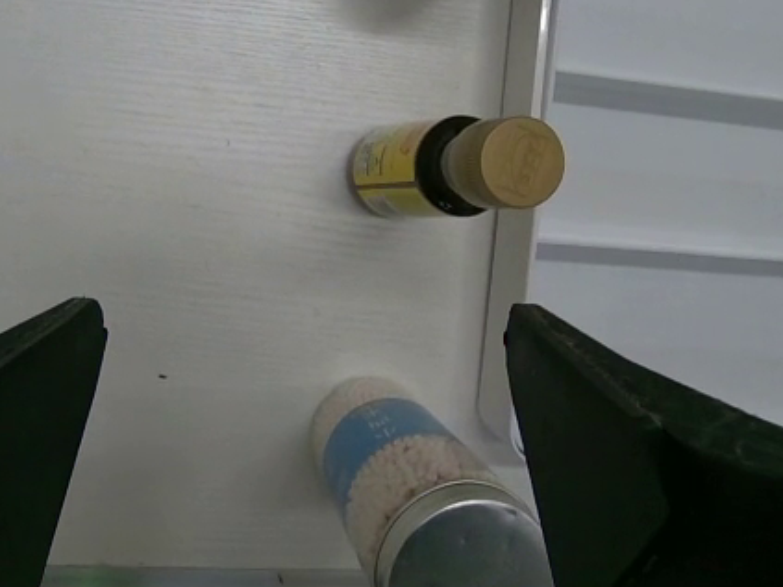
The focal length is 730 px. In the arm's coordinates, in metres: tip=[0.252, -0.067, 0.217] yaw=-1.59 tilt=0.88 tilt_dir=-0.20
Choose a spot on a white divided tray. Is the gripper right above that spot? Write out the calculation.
White divided tray: pixel (730, 71)
Where the gripper would land: (226, 260)
Offset right in the image ~ 0.269 m
Offset up in the image ~ 0.100 m
Image right, in the arm's axes = (cos(yaw), sin(yaw)) = (cos(-1.59), sin(-1.59)) = (-0.019, -1.000)
Image up, in the arm's axes = (-sin(yaw), cos(yaw)) = (1.000, -0.019)
Move = offset right * image right + offset up * image up = 0.269 * (-0.019, -1.000) + 0.100 * (1.000, -0.019) = (0.095, -0.271) m
Goal = tip + move = (0.252, -0.067) + (0.095, -0.271) = (0.347, -0.338) m
Length of the move = sqrt(0.095**2 + (-0.271)**2) = 0.287 m
Lined up (within 0.02 m)? 0.287 >= 0.02, so no
